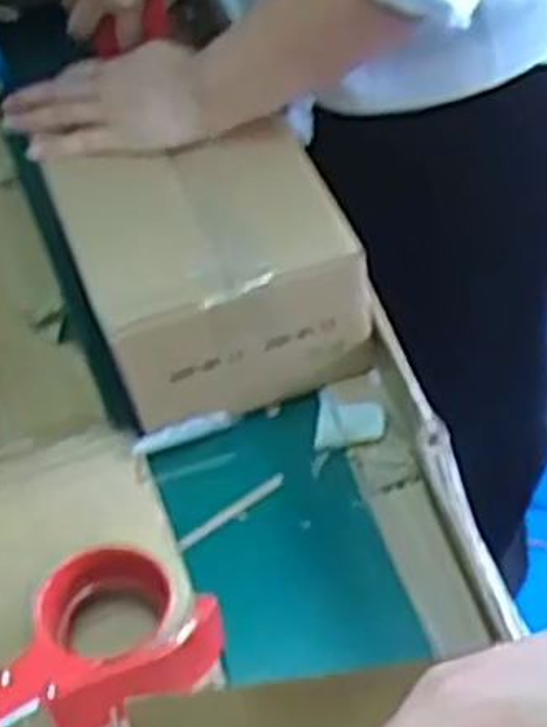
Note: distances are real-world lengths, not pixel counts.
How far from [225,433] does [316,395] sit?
0.070 meters

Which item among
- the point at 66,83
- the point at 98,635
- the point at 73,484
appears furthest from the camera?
the point at 66,83

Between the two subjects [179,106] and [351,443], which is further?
[179,106]

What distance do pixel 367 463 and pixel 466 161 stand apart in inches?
10.78

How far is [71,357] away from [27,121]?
0.171m

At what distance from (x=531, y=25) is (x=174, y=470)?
0.389 m

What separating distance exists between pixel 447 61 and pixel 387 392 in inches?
8.95

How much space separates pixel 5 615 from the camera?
688 mm

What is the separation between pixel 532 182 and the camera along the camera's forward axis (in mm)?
913

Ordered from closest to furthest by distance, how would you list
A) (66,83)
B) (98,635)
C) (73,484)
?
(98,635) < (73,484) < (66,83)

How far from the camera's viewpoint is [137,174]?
2.634 ft

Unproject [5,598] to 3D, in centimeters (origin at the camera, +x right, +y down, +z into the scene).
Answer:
(-17.0, 15.1, 69.4)

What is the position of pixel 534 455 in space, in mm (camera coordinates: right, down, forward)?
(306, 107, 1247)

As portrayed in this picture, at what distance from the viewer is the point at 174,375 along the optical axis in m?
0.731

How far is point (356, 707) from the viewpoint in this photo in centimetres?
45.3

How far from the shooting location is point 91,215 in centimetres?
76.8

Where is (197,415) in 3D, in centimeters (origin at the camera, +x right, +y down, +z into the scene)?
(-5.2, 3.7, 76.1)

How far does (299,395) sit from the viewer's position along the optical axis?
0.780m

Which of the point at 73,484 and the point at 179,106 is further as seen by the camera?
the point at 179,106

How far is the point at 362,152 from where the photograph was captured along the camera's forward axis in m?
0.858

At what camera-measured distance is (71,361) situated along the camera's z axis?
2.691 feet

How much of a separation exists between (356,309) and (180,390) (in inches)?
5.17

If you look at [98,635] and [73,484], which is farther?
[73,484]
